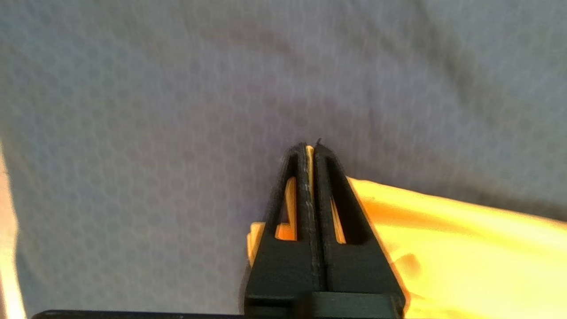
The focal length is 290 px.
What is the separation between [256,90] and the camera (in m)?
0.123

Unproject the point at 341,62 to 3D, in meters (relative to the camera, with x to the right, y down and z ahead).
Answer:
(0.025, -0.042, 0.120)

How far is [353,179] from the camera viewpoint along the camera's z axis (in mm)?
126

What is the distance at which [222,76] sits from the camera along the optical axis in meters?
0.123

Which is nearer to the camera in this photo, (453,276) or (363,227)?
(363,227)

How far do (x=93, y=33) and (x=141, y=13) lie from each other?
0.076 ft

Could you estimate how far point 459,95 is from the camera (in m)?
0.120

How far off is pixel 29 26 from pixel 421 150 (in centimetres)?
17.9

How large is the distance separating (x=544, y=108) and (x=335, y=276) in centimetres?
12.0

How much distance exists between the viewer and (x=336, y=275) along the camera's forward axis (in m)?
0.073

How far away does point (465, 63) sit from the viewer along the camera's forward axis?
0.118 meters

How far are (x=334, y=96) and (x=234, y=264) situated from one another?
92mm

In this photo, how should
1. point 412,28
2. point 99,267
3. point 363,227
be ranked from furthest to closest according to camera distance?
point 99,267, point 412,28, point 363,227

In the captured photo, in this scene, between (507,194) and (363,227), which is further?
(507,194)

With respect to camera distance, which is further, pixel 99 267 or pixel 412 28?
pixel 99 267

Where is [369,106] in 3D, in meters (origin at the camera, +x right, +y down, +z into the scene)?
(0.036, -0.024, 0.121)

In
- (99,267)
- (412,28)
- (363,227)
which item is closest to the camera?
(363,227)

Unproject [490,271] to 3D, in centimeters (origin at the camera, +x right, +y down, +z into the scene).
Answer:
(9.2, 4.8, 12.5)

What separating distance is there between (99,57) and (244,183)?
84 mm

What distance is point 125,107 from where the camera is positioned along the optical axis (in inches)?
5.01

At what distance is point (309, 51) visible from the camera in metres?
0.120

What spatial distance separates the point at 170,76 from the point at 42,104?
6.3 cm

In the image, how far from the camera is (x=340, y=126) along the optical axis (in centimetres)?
12.3
